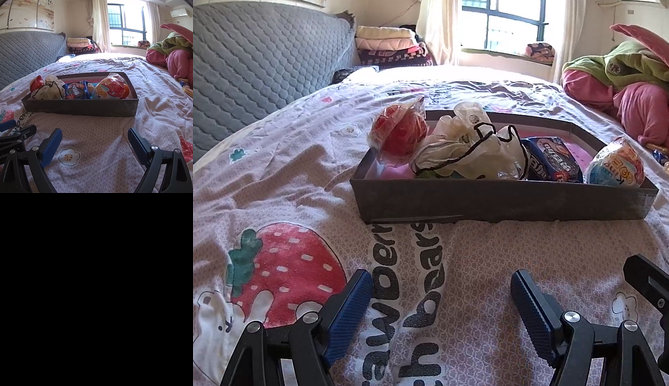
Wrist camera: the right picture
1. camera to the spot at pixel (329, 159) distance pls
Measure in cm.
25.0 centimeters.
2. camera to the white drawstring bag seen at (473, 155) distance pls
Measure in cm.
14.2 centimeters.
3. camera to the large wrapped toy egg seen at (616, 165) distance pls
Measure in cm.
14.5 centimeters.
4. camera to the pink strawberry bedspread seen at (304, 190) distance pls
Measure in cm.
21.6 centimeters.
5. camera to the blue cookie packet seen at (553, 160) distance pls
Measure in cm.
16.7 centimeters.
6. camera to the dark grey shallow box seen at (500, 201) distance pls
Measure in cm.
15.3 centimeters.
